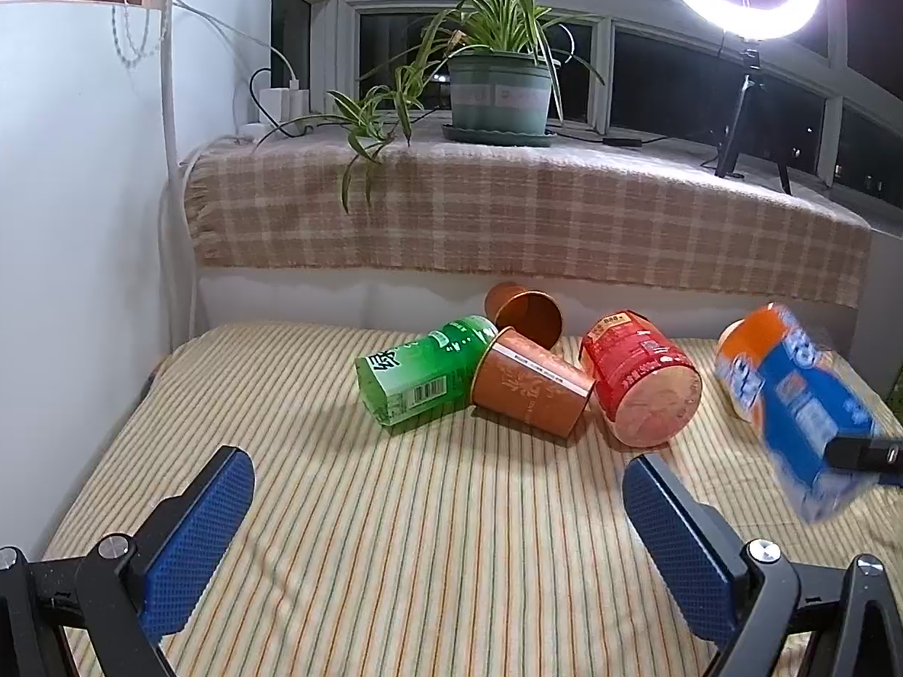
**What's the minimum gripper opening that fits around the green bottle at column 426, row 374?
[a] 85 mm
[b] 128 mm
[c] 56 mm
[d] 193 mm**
[c]

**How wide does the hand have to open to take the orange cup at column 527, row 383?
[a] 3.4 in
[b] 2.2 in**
[b]

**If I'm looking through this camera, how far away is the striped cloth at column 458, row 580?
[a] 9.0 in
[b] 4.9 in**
[a]

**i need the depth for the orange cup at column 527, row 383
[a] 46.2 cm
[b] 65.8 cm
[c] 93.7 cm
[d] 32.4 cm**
[d]

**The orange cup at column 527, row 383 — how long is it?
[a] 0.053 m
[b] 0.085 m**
[b]

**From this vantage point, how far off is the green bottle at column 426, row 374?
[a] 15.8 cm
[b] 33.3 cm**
[b]

